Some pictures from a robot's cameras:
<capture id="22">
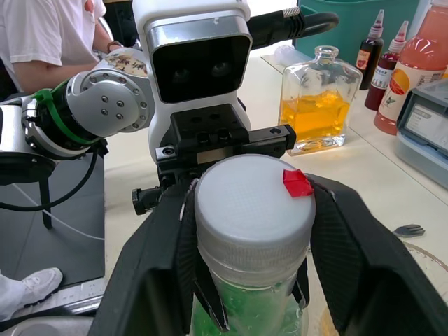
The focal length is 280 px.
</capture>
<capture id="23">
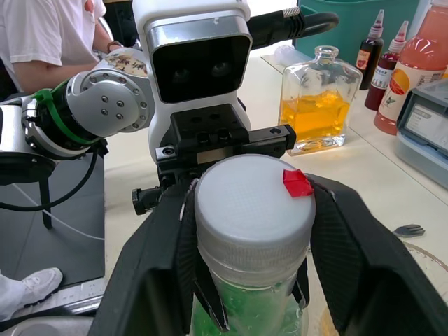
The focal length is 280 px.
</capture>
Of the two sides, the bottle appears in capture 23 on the right.
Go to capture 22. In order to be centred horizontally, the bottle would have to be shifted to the left.
